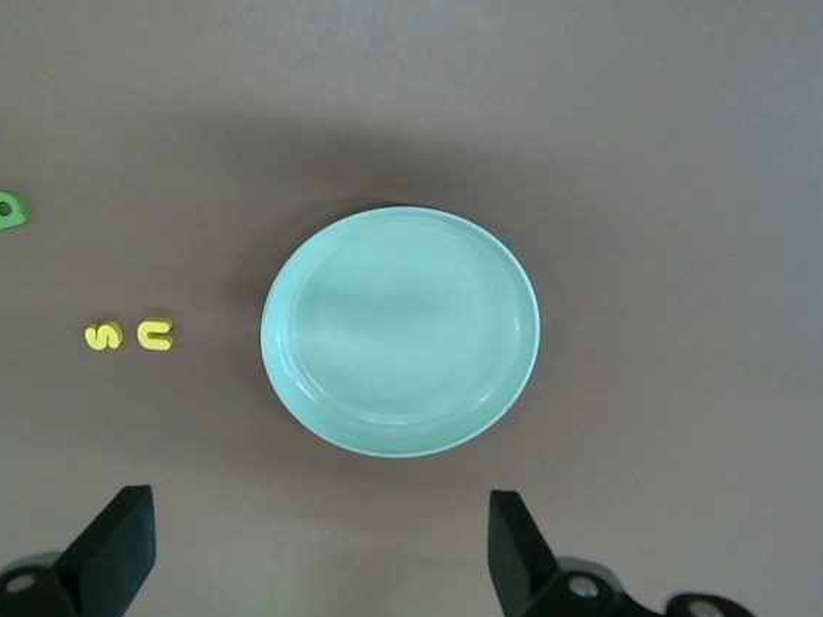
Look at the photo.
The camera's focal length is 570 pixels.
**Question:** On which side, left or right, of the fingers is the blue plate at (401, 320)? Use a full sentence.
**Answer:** The lateral correction needed for the blue plate at (401, 320) is to the right.

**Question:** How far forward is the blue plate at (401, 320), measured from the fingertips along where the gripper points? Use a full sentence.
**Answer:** Counting only the direction the gripper points, the blue plate at (401, 320) is ahead of the jaw tips by 264 mm.

